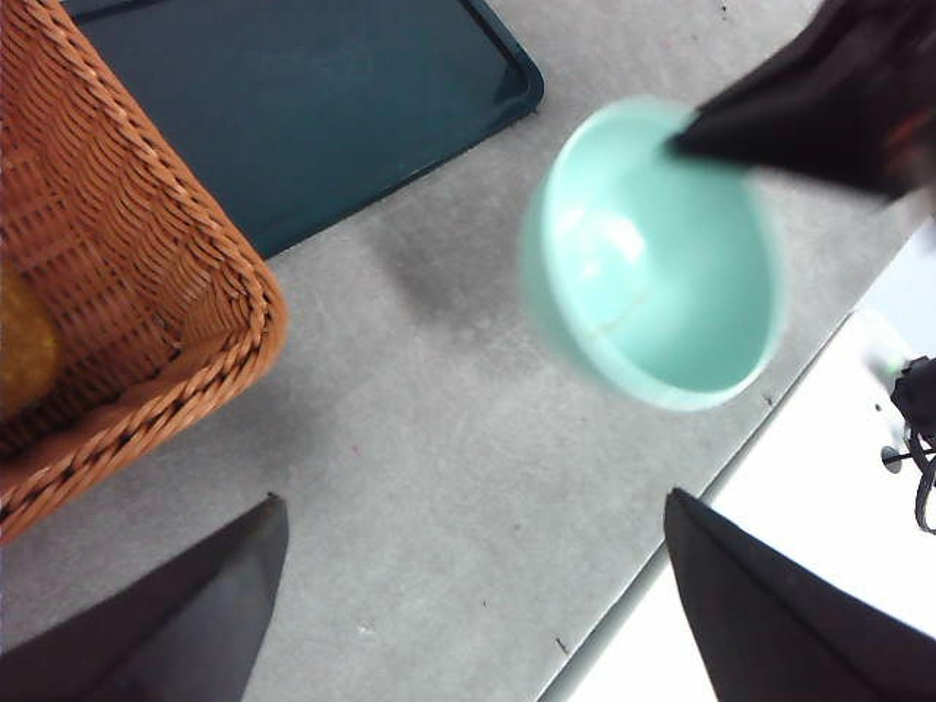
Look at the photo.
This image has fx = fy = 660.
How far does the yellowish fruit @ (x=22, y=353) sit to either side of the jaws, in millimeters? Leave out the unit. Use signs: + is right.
-165
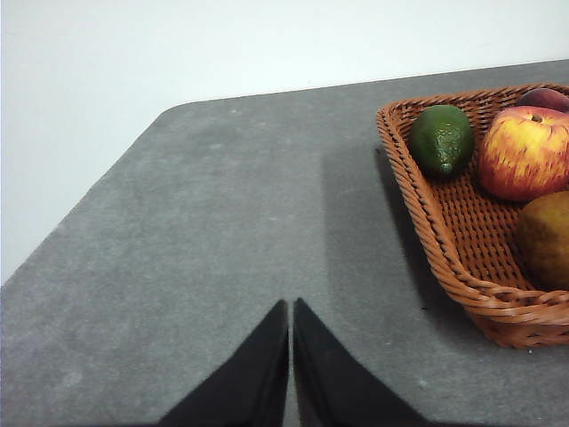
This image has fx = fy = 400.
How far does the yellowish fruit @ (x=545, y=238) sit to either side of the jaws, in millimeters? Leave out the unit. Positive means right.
+149
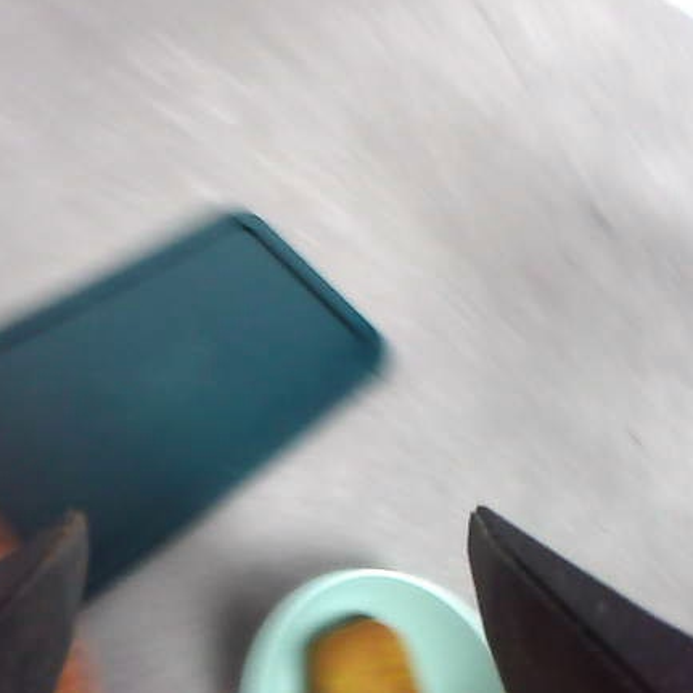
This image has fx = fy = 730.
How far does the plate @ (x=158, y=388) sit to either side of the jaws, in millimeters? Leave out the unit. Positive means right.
-72
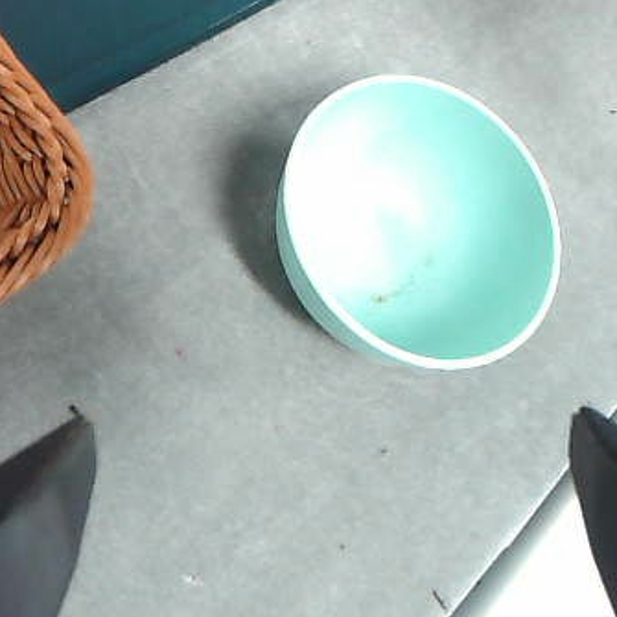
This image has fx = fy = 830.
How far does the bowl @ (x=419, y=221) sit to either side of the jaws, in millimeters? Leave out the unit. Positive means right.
+37
